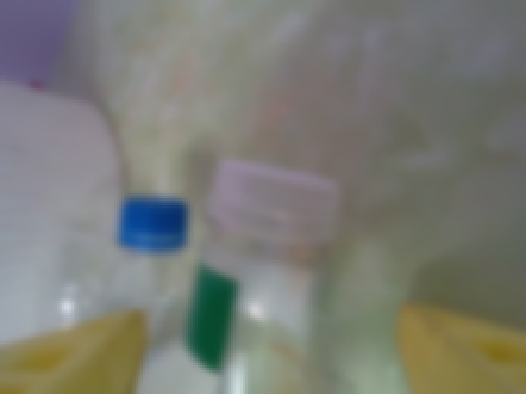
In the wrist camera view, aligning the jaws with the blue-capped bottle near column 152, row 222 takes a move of 5 cm left and 1 cm up.
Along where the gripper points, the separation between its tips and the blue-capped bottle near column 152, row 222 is 5 cm.
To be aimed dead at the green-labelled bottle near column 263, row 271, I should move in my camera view up.
